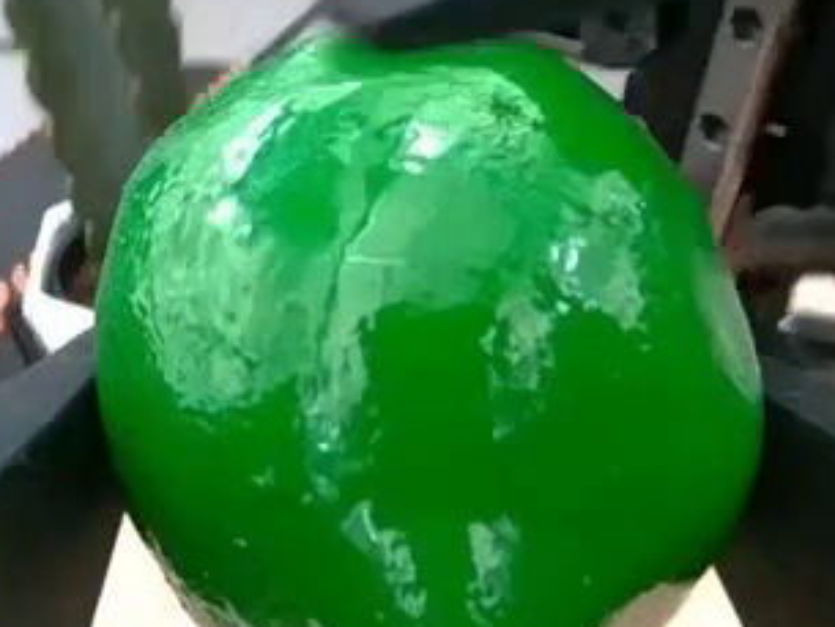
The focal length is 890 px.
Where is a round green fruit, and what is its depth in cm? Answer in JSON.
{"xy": [431, 379], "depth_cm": 7.0}
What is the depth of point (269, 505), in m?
0.073
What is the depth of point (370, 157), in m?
0.076
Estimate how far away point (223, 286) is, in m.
0.076
